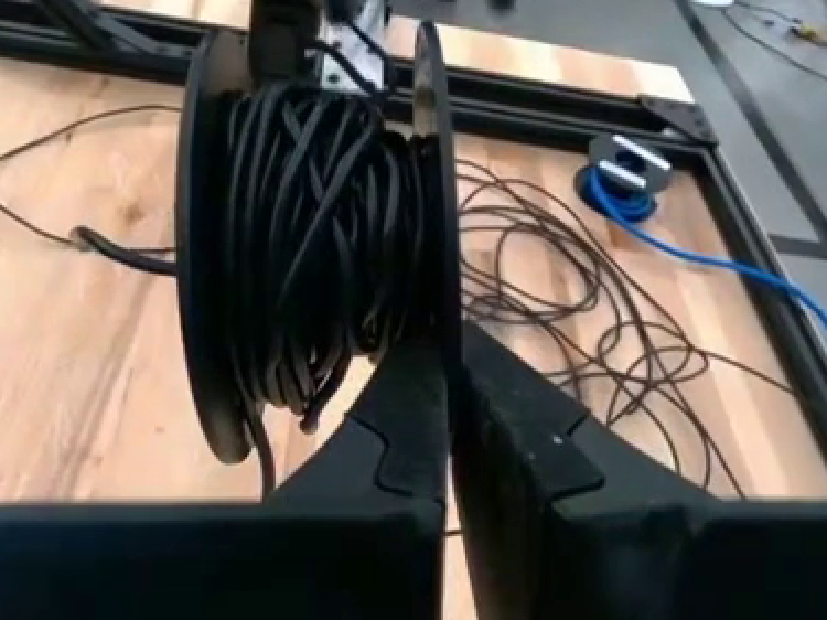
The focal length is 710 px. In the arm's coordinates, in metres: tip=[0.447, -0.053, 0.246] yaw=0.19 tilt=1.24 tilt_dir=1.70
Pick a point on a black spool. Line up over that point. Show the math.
Black spool: pixel (217, 80)
Going straight down, the gripper lands at: (443, 361)
Error right in the picture ≈ -0.042 m
Error up in the picture ≈ 0.032 m
Picture right, in the arm's axes = (cos(yaw), sin(yaw)) = (cos(0.19), sin(0.19)) = (0.982, 0.189)
Picture up, in the arm's axes = (-sin(yaw), cos(yaw)) = (-0.189, 0.982)
Move = error right × picture right + error up × picture up = -0.042 × (0.982, 0.189) + 0.032 × (-0.189, 0.982) = (-0.047, 0.023) m
New position = tip + move = (0.447, -0.053) + (-0.047, 0.023) = (0.400, -0.030) m
Length of the move = √((-0.047)² + 0.023²) = 0.052 m
Lined up already (within 0.02 m)? 0.052 ≥ 0.02, so no
